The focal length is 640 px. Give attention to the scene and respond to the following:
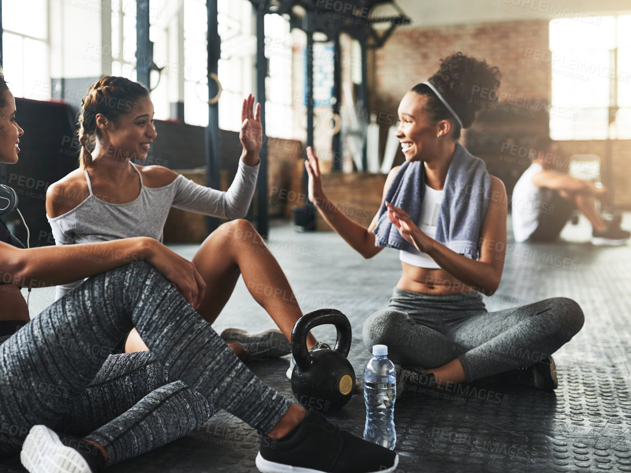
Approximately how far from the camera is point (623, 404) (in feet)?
6.35

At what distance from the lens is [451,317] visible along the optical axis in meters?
2.09

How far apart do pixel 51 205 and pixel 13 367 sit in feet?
2.62

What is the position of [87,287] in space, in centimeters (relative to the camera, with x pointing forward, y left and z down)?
(120, 43, 10)

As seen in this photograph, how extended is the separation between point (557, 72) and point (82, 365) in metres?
14.1

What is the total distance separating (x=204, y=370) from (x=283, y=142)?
36.5 ft

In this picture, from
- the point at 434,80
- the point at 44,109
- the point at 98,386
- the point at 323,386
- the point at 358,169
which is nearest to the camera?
the point at 98,386

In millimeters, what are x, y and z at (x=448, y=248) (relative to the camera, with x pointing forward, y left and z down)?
(1923, -391, 35)

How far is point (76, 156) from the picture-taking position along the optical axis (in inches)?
254

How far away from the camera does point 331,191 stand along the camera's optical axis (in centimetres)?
901

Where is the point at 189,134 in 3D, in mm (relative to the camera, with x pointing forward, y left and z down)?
(8946, 1758, -1422)

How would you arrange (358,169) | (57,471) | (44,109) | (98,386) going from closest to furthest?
(57,471)
(98,386)
(44,109)
(358,169)

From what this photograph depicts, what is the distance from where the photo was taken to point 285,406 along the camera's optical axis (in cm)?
127

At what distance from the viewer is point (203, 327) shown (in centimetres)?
122

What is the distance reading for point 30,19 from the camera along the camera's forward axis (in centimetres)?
706

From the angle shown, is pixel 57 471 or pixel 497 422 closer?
pixel 57 471

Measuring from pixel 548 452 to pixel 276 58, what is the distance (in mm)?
11588

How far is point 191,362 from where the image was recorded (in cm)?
121

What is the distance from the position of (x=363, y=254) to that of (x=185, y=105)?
25.0 ft

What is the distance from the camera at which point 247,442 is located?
1.58m

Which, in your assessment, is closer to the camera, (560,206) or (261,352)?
(261,352)

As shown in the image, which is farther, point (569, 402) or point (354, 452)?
point (569, 402)

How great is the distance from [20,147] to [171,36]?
3917mm
